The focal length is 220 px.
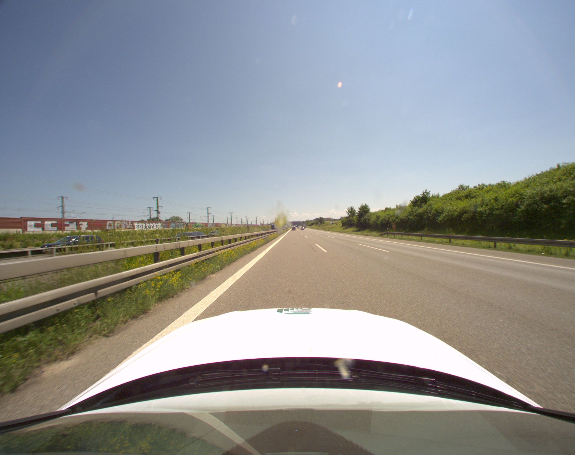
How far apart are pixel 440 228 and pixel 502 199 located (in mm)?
11635

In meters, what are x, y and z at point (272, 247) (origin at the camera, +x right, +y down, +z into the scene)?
(-1.44, 1.60, 16.41)

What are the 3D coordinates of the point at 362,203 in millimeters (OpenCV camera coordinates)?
(21093, -6628, 63949)

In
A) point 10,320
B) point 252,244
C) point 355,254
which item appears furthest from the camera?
point 252,244

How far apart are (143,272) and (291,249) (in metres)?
10.9

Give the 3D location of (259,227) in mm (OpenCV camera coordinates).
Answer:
(-4379, 160, 29288)

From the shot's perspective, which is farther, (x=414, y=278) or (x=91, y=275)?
(x=414, y=278)

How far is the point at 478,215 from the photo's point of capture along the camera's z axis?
24.3 meters

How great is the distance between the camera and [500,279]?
5965 mm

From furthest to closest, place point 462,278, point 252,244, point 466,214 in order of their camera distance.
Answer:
1. point 466,214
2. point 252,244
3. point 462,278

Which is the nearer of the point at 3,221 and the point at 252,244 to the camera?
the point at 252,244

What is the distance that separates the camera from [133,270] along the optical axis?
13.9ft

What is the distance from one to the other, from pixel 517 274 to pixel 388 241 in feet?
48.9

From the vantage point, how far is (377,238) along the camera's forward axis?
2660cm

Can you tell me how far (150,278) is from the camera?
4419mm

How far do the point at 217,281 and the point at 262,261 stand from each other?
11.9ft

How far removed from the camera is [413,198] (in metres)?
41.1

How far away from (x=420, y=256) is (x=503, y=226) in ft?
73.4

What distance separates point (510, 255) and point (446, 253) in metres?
2.55

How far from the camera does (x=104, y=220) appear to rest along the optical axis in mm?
42954

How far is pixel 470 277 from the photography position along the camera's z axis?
6.27 metres

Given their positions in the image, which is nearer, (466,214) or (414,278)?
(414,278)

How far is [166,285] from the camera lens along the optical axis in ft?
15.5
